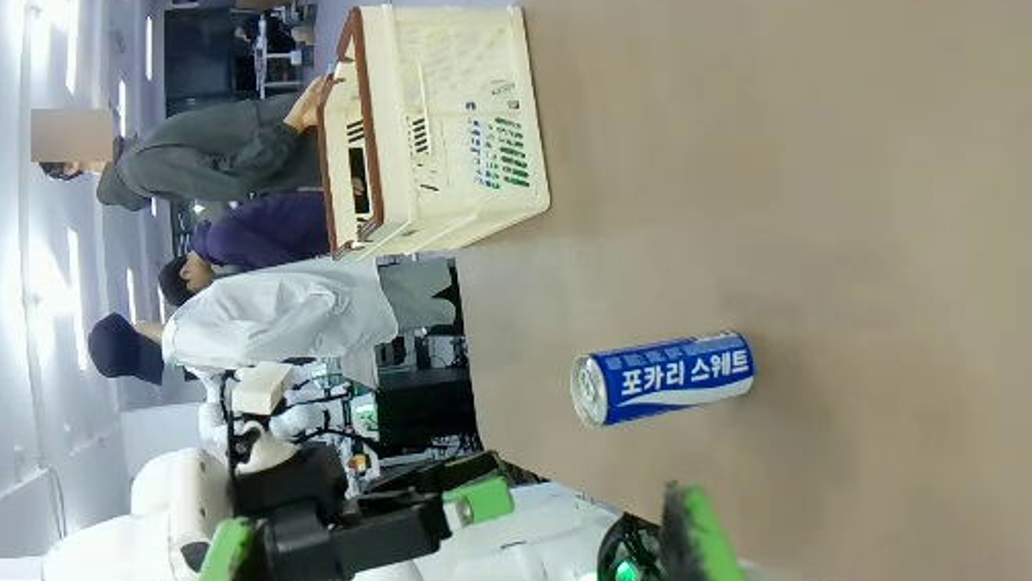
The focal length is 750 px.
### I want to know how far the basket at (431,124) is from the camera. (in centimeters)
About 78.9 centimeters from the camera.

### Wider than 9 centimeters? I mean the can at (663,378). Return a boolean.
false

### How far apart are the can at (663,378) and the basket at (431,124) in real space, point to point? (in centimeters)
It's about 42.1 centimeters.

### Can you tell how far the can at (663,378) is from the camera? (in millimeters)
Roughly 502 millimeters from the viewpoint.

